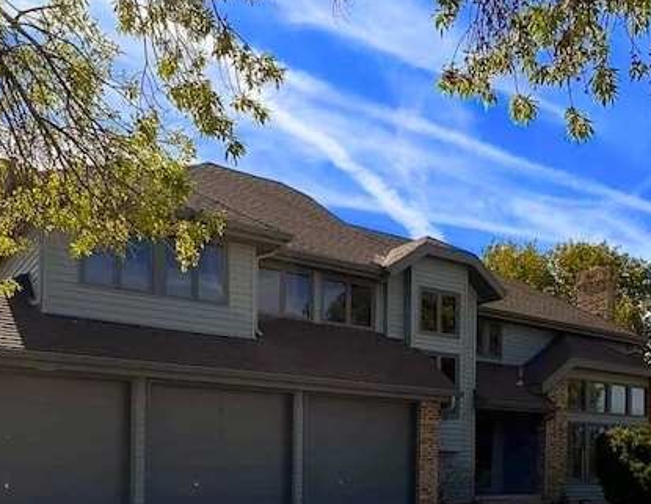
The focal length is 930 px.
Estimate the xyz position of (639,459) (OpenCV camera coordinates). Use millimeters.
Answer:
(6558, 4333, 19010)

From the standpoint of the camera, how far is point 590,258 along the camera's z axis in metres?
42.1

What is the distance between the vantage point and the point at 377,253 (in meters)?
20.8

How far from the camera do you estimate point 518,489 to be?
23.3 meters

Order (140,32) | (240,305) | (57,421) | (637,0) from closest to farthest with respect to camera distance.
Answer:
1. (637,0)
2. (140,32)
3. (57,421)
4. (240,305)

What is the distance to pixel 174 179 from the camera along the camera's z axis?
7.77 m

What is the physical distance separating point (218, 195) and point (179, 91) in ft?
39.8

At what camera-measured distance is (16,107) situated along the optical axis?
8.16 m

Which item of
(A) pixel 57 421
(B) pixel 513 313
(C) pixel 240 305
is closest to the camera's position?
(A) pixel 57 421

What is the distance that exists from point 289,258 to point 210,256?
2.44m

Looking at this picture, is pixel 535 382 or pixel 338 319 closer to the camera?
pixel 338 319

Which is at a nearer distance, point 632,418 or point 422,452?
point 422,452

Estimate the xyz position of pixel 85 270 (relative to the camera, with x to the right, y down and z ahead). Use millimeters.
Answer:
(-3823, 302, 15030)

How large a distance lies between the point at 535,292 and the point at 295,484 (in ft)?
46.9

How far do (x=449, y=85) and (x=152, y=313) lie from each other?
10.0 meters

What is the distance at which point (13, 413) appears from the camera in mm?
13562

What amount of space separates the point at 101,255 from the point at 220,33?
8321 millimetres

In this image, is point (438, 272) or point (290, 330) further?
point (438, 272)

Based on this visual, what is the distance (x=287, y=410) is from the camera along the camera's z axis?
16.5 metres

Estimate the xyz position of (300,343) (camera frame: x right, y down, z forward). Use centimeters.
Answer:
(-47, 173, 1766)

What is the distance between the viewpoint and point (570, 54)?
638cm

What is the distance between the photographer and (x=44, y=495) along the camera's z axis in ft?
45.1

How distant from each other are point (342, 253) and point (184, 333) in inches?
198
